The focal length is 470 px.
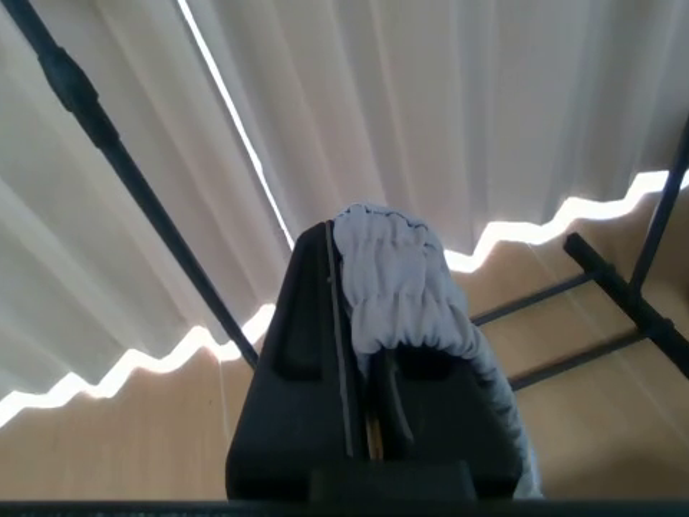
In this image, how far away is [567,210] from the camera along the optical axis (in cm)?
113.9

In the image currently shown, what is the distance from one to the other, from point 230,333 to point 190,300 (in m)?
0.401

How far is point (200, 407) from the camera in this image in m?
1.051

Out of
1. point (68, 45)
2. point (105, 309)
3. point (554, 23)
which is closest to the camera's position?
point (68, 45)

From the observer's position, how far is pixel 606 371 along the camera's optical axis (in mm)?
934

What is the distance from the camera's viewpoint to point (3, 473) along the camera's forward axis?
104.2 centimetres

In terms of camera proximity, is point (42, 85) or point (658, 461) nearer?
point (42, 85)

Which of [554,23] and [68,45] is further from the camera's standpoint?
[554,23]

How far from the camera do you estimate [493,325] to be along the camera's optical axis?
41.14 inches

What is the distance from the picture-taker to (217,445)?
0.987 m

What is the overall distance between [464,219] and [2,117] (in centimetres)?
89.3

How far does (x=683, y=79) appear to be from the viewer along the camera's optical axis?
966 millimetres

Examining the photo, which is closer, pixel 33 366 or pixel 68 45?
pixel 68 45

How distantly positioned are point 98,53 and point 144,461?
0.825m

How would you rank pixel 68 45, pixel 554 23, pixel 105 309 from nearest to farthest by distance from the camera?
pixel 68 45
pixel 554 23
pixel 105 309

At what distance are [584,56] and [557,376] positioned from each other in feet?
1.983

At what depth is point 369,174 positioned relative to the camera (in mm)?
913

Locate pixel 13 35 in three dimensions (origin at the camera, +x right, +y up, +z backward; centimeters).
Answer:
(-46.0, 31.1, -61.0)

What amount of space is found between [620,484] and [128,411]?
1.016 m

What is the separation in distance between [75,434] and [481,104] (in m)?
1.161

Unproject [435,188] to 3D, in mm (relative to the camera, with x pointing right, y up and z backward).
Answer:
(190, 147, -991)

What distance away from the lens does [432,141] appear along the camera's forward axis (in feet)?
2.981

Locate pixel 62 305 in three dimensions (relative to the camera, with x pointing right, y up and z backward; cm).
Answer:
(-62.0, -10.3, -97.9)
